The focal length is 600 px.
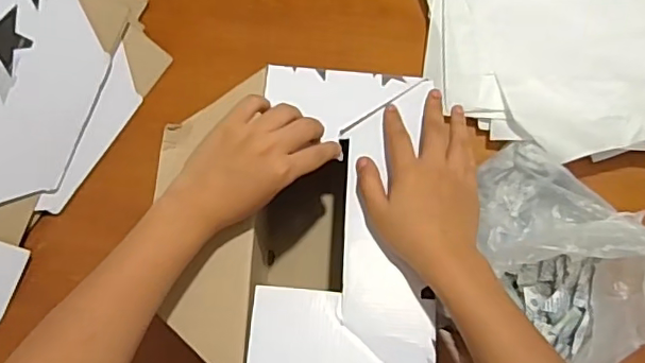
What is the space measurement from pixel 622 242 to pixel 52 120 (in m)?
0.535

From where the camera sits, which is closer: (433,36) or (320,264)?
(320,264)

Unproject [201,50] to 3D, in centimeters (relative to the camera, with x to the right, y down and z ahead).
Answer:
(-13.9, -15.0, 68.7)

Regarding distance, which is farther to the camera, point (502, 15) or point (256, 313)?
point (502, 15)

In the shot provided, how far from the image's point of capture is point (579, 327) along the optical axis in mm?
524

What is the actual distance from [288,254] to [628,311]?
0.998 ft

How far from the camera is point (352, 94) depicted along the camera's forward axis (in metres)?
0.528

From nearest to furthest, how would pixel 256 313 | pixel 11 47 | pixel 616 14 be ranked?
pixel 256 313
pixel 11 47
pixel 616 14

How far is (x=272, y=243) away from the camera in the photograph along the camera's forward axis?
59.5cm

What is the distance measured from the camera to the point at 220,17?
2.306ft

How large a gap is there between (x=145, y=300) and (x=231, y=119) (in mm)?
153

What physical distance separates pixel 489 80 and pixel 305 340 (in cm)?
33.8

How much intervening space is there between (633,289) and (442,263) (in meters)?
0.176

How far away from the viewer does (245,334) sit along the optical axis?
1.493 feet

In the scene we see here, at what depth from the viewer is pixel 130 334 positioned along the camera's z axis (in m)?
0.378

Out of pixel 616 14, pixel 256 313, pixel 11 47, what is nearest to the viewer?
pixel 256 313

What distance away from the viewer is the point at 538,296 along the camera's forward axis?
52.2 cm

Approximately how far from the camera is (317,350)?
45.6cm

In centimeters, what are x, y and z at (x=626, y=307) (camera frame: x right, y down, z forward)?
(24.8, 10.3, 48.9)

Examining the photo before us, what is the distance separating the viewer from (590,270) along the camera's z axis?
523 millimetres

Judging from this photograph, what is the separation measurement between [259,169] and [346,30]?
315 mm

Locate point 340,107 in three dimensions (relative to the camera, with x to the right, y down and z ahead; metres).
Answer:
(0.016, -0.064, 0.523)
